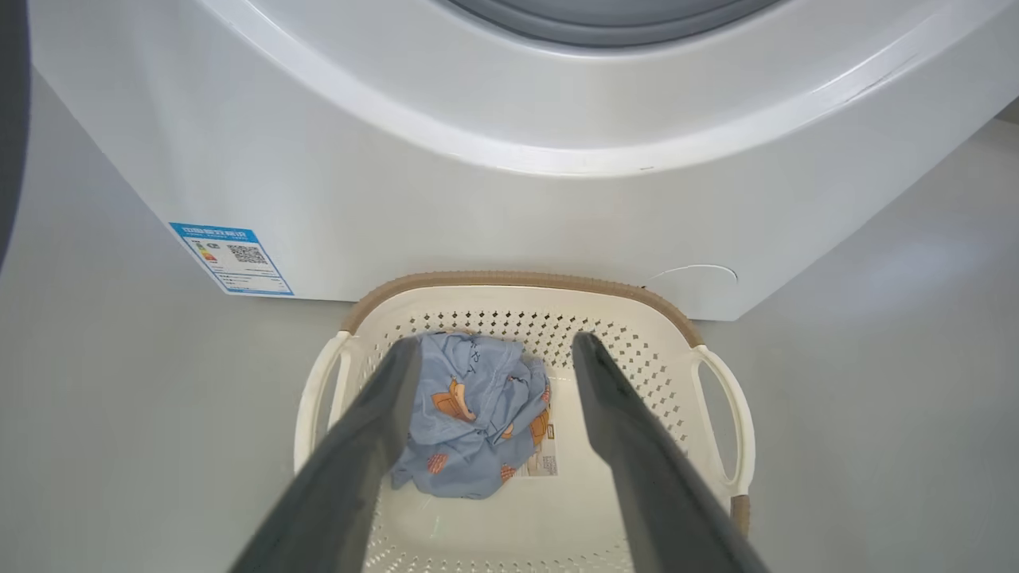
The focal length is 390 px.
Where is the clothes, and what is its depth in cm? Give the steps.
Position in the image: (470, 429)
Edge pixels: (463, 497), (480, 334)
Span in pixels = √((480 - 463)² + (497 - 334)²) = 164 px
True span ≈ 13.5 cm
Distance from the camera = focal length · true span / span in pixels = 390 · 13.5 / 164 = 32.1 cm
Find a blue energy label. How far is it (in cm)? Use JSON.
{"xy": [231, 259], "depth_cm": 32.9}
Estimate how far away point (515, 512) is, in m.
0.34
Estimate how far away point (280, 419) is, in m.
0.35
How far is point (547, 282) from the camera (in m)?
0.32
